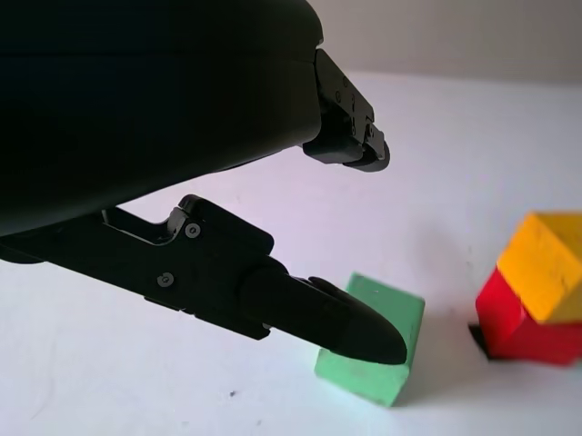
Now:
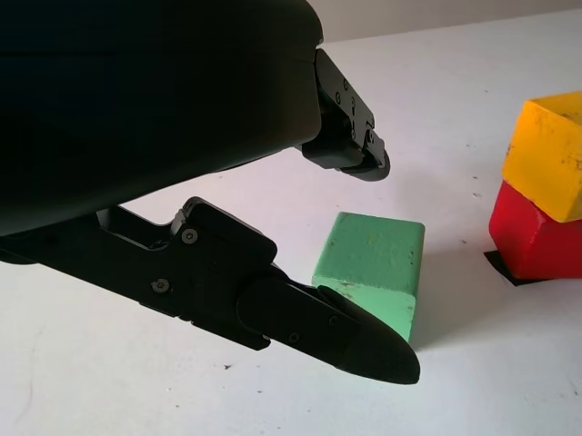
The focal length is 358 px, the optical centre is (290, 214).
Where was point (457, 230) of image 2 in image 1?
[448, 298]
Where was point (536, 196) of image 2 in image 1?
[523, 294]
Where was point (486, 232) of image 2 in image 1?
[472, 307]
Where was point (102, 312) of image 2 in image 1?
[119, 320]
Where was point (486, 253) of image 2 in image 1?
[469, 326]
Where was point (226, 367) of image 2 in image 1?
[231, 394]
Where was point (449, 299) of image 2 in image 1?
[432, 364]
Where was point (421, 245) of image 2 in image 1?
[420, 320]
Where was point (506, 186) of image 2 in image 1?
[498, 275]
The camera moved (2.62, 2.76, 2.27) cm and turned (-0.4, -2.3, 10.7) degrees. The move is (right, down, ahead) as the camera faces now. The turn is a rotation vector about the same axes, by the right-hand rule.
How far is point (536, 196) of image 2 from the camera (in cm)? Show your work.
Same point in image 1: (523, 294)
Lens distortion: small
Corrected for the turn = (523, 294) rotated by (0.4, 2.3, -10.7) degrees = (555, 246)
Disparity in y = 246 − 196 = 50 px
Pixels from centre = 246 − 214 = 32 px
Depth = (focal length × move down − pixels from centre × move ahead) ÷ disparity = (358 × 2.76 − 32 × 2.27) ÷ 50 = (988.08 − 72.64) ÷ 50 = 915.44 ÷ 50 = 18.3 cm
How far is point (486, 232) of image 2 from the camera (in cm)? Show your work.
Same point in image 1: (472, 307)
Lens distortion: small
Corrected for the turn = (472, 307) rotated by (0.4, 2.3, -10.7) degrees = (504, 269)
Disparity in y = 269 − 232 = 37 px
Pixels from centre = 269 − 214 = 55 px
Depth = (focal length × move down − pixels from centre × move ahead) ÷ disparity = (358 × 2.76 − 55 × 2.27) ÷ 37 = (988.08 − 124.85) ÷ 37 = 863.23 ÷ 37 = 23.3 cm
